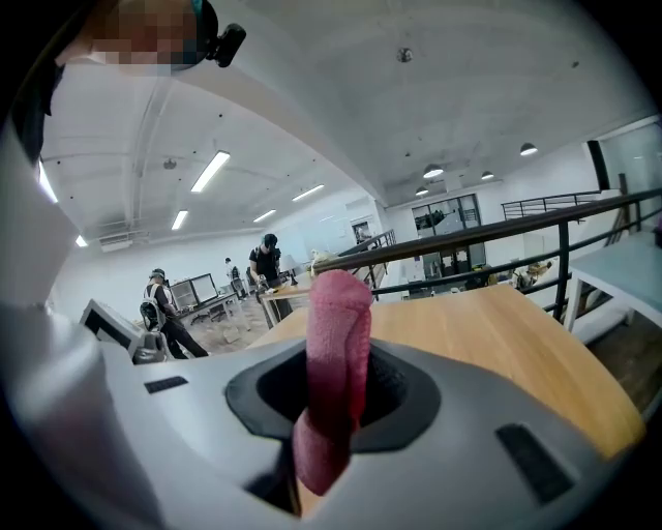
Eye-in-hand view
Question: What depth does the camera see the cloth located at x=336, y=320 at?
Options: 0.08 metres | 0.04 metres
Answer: 0.08 metres

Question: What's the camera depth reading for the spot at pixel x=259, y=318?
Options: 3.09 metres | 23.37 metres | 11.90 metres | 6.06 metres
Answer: 3.09 metres

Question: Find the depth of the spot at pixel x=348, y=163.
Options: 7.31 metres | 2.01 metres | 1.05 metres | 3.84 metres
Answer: 2.01 metres

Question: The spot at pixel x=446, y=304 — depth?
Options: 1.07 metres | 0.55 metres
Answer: 0.55 metres

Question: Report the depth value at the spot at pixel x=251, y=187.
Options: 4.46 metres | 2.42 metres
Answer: 4.46 metres

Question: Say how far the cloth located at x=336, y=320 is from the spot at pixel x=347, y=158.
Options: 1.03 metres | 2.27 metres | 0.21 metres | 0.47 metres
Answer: 2.27 metres

